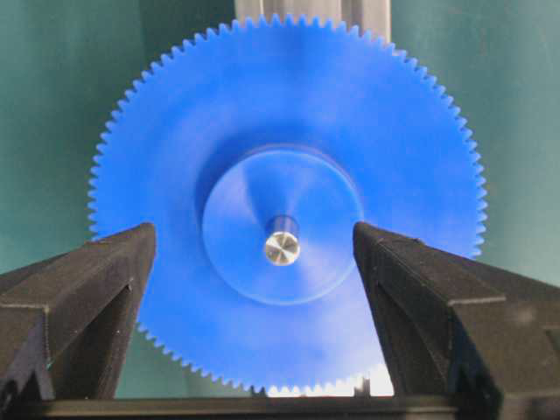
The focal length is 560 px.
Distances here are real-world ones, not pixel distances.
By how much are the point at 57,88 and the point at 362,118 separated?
14.5cm

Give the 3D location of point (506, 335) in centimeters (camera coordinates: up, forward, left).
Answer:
(-2.1, 8.9, -3.8)

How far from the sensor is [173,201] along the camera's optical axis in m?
0.219

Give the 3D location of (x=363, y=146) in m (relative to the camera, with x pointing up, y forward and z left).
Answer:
(0.023, 0.209, -0.035)

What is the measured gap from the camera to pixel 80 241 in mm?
280

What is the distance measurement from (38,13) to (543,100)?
23.0 centimetres

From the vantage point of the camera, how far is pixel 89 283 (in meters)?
0.115

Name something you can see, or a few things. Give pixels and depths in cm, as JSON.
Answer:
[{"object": "shaft", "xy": [282, 248], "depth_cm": 19.4}]

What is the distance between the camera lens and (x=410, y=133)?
0.208 m

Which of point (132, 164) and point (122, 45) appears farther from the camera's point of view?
point (122, 45)

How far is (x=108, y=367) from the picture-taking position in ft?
0.420

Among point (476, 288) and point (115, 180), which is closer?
point (476, 288)

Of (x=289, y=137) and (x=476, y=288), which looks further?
(x=289, y=137)

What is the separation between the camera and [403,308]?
0.390 ft

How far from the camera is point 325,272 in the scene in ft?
0.701

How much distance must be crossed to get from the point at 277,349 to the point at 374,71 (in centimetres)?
11.8

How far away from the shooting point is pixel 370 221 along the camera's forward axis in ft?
0.710

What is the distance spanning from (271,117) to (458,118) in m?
0.070
